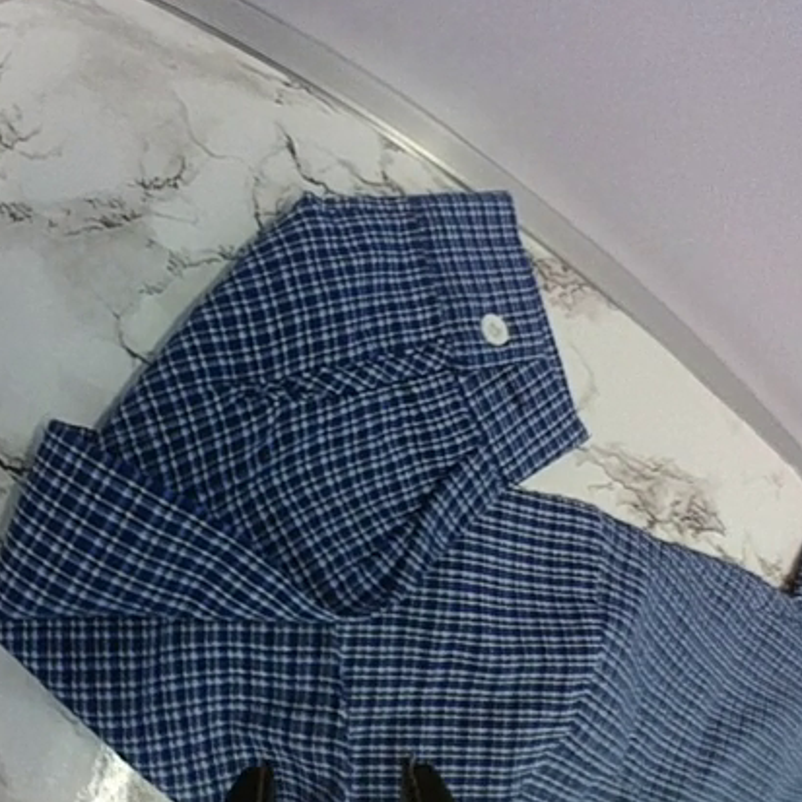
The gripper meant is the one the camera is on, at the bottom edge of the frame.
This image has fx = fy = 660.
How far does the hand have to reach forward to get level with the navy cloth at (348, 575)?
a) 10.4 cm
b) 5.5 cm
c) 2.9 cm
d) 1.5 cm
a
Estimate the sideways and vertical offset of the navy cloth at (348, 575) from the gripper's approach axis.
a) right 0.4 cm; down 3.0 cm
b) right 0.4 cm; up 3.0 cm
a
